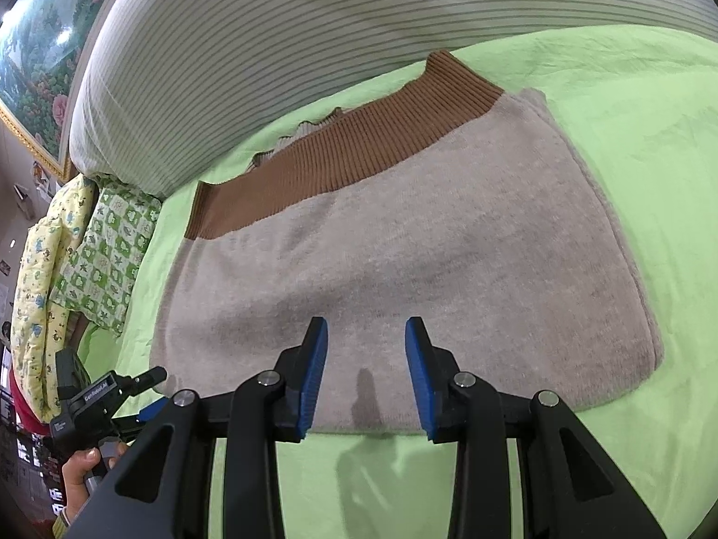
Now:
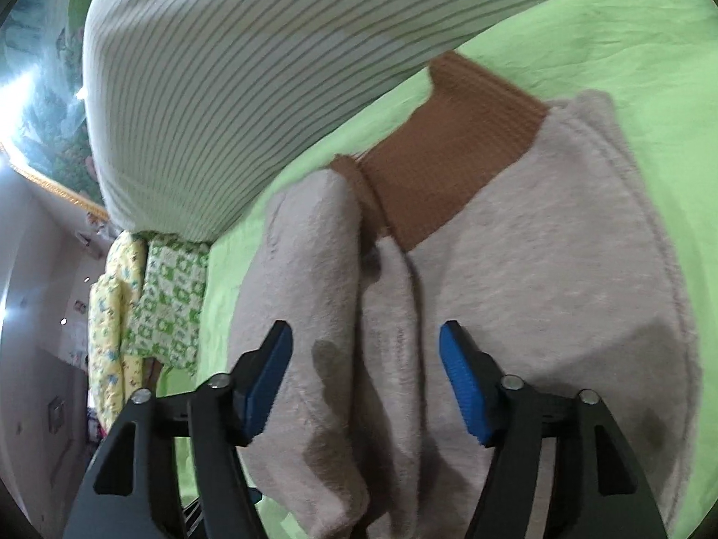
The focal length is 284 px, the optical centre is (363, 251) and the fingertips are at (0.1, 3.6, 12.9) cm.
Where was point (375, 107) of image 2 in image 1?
[375, 81]
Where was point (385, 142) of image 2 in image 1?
[377, 102]
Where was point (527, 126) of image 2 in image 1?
[488, 98]
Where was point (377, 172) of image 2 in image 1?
[369, 117]
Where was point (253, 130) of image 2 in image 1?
[263, 79]
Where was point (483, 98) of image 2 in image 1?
[461, 79]
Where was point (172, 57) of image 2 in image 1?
out of view
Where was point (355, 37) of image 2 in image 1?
[377, 28]
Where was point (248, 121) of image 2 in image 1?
[262, 70]
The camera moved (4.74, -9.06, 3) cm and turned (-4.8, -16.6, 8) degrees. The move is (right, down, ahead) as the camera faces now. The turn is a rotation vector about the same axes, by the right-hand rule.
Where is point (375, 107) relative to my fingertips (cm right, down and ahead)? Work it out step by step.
Match in image 1: (375, 81)
Lens distortion: too large to triangulate
Estimated depth ≈ 20.2 cm
Right of the camera ≈ 1.0 cm
Down from the camera ≈ -11.2 cm
From the fingertips = (right, down, depth) - fingertips = (1.0, -11.2, 20.2) - (0.1, 3.6, 12.9) = (0.9, -14.8, 7.3) cm
Between the fingers? no
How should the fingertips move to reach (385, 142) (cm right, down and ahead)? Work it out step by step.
Match in image 1: (377, 102)
Lens distortion: too large to triangulate
Estimated depth ≈ 18.9 cm
Right of the camera ≈ 1.5 cm
Down from the camera ≈ -7.6 cm
From the fingertips = (right, down, depth) - fingertips = (1.5, -7.6, 18.9) - (0.1, 3.6, 12.9) = (1.4, -11.2, 6.0) cm
Between the fingers? no
